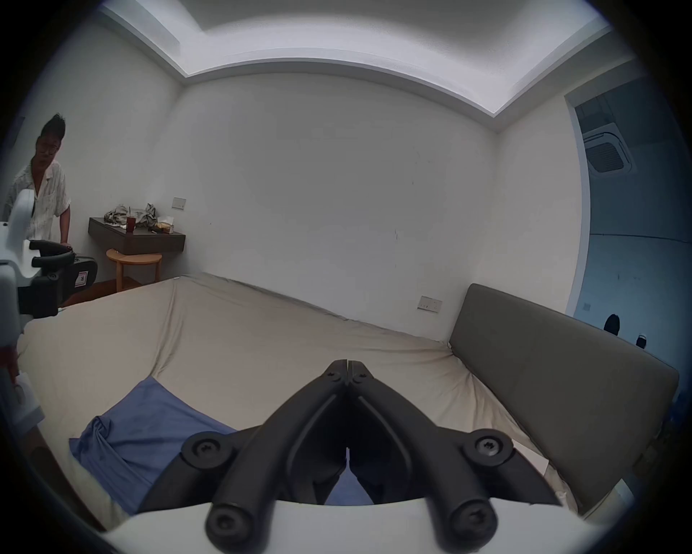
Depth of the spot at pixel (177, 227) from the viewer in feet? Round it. 4
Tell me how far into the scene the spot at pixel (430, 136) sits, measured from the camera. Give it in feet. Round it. 4
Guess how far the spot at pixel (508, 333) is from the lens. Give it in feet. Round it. 3
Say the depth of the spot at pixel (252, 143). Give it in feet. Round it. 4
